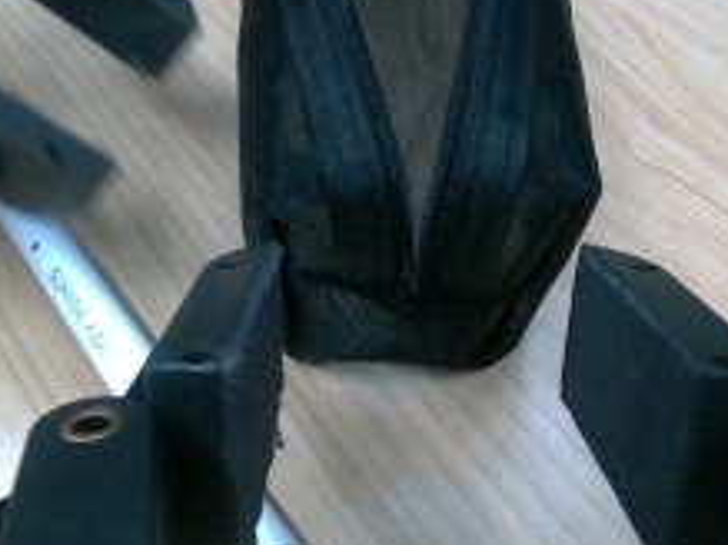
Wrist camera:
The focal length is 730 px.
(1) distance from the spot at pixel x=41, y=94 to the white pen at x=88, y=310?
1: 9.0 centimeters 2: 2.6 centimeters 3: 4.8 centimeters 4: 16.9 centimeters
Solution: 1
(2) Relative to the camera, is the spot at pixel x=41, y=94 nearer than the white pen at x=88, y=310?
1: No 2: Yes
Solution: 1
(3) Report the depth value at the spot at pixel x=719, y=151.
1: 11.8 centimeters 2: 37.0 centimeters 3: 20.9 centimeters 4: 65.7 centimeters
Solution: 3
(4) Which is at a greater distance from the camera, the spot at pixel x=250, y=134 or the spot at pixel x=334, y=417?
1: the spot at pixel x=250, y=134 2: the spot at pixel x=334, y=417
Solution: 2
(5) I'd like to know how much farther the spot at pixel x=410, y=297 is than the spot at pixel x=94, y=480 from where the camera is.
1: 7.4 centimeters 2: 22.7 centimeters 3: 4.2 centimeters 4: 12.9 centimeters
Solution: 1
